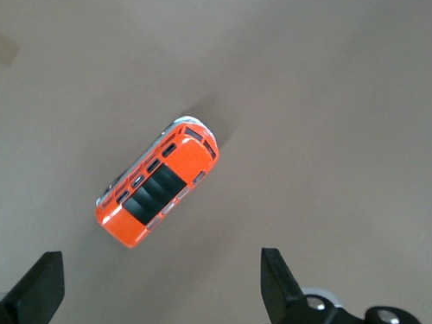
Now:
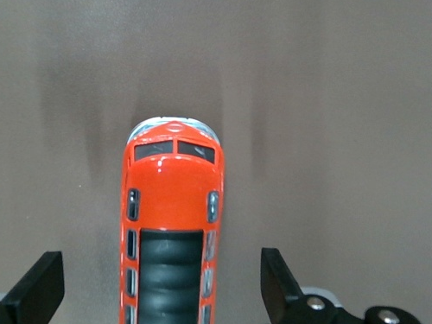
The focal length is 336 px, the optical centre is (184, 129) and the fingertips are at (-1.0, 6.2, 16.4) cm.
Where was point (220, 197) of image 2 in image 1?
[204, 176]
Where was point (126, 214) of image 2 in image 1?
[162, 151]
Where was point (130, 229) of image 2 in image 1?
[158, 159]
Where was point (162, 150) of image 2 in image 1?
[197, 138]
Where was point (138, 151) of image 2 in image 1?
[186, 130]
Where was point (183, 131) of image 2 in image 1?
[208, 137]
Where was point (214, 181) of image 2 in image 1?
[207, 167]
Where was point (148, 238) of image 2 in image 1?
[163, 168]
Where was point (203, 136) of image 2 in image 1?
[214, 146]
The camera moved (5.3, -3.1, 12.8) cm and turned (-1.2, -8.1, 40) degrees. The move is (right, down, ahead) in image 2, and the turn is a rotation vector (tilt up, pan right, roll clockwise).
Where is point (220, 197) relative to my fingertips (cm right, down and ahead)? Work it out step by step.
Same point in image 1: (204, 176)
Lens distortion: small
Without the rotation = (204, 176) rotated by (1.2, 8.1, -40) degrees = (272, 130)
Disparity in y = 130 - 197 = -67 px
Pixels from centre = 130 - 129 = 1 px
Depth = (focal length * move down - pixels from centre * move ahead) / disparity = (336 * (-3.1) - 1 * 12.8) / (-67) = (-1041.6 - 12.8) / (-67) = -1054.4 / (-67) = 15.7 cm
Right of the camera = (x - centre x) * depth / focal length = (220 - 184) * 15.7 / 336 = 1.7 cm
Down from the camera = (y - centre y) * depth / focal length = (197 - 129) * 15.7 / 336 = 3.2 cm
Offset = (right, down, depth) - fingertips = (1.7, 3.2, 15.7) - (-1.0, 6.2, 16.4) = (2.7, -3.0, -0.7) cm
Between the fingers? no
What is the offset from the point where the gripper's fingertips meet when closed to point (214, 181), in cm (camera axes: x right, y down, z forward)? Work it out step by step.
Same point in image 1: (207, 167)
Lens distortion: small
Without the rotation = (207, 167) rotated by (1.2, 8.1, -40) degrees = (269, 121)
Disparity in y = 121 - 181 = -60 px
Pixels from centre = 121 - 129 = -8 px
Depth = (focal length * move down - pixels from centre * move ahead) / disparity = (336 * (-3.1) - (-8) * 12.8) / (-60) = (-1041.6 - (-102.4)) / (-60) = -939.2 / (-60) = 15.7 cm
Right of the camera = (x - centre x) * depth / focal length = (214 - 184) * 15.7 / 336 = 1.4 cm
Down from the camera = (y - centre y) * depth / focal length = (181 - 129) * 15.7 / 336 = 2.4 cm
Offset = (right, down, depth) - fingertips = (1.4, 2.4, 15.7) - (-1.0, 6.2, 16.4) = (2.4, -3.8, -0.7) cm
Between the fingers? no
